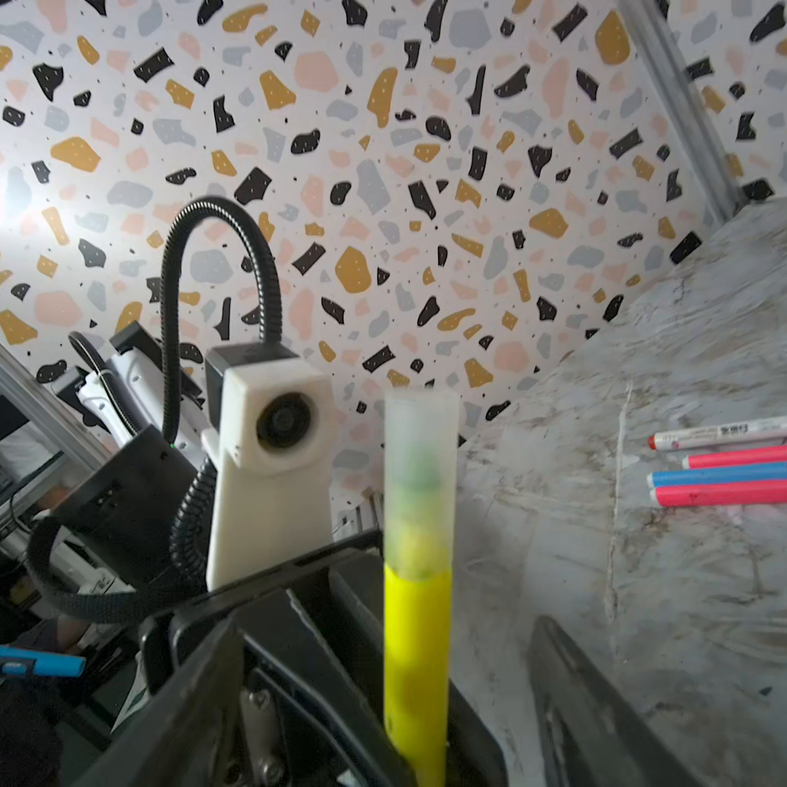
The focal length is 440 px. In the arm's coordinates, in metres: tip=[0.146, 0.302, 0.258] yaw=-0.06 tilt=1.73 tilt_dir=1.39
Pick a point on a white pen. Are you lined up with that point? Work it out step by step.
White pen: at (772, 427)
Spot straight below the gripper: (420, 688)
Error right in the picture: about 0.221 m
Error up in the picture: about 0.248 m
Picture right, in the arm's axes = (cos(yaw), sin(yaw)) = (cos(-0.06), sin(-0.06)) = (0.998, -0.060)
Picture up, in the arm's axes = (-sin(yaw), cos(yaw)) = (0.060, 0.998)
Move = error right * picture right + error up * picture up = 0.221 * (0.998, -0.060) + 0.248 * (0.060, 0.998) = (0.235, 0.234) m
Target = tip + move = (0.146, 0.302) + (0.235, 0.234) = (0.381, 0.536) m
Distance to move = sqrt(0.235^2 + 0.234^2) = 0.332 m
Lined up (within 0.02 m)? 0.332 >= 0.02, so no
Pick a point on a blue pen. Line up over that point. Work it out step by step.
Blue pen: at (772, 471)
Spot straight below the gripper: (420, 688)
Error right in the picture: about 0.190 m
Error up in the picture: about 0.216 m
Picture right, in the arm's axes = (cos(yaw), sin(yaw)) = (cos(-0.06), sin(-0.06)) = (0.998, -0.060)
Picture up, in the arm's axes = (-sin(yaw), cos(yaw)) = (0.060, 0.998)
Move = error right * picture right + error up * picture up = 0.190 * (0.998, -0.060) + 0.216 * (0.060, 0.998) = (0.203, 0.204) m
Target = tip + move = (0.146, 0.302) + (0.203, 0.204) = (0.349, 0.506) m
Distance to move = sqrt(0.203^2 + 0.204^2) = 0.288 m
Lined up to begin with (within 0.02 m)? 0.288 >= 0.02, so no
